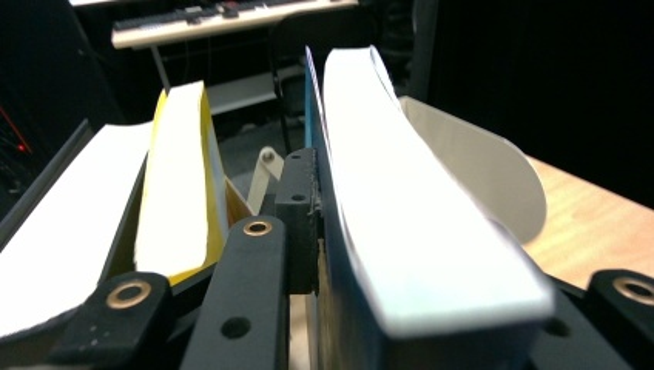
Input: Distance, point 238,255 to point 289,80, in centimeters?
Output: 164.5 cm
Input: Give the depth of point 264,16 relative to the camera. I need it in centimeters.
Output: 133.3 cm
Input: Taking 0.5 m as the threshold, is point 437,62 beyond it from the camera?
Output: yes
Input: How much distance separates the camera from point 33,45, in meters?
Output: 1.253 m
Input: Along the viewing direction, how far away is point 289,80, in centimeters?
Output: 162.0 cm
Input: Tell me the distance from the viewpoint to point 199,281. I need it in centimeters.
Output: 7.1 cm
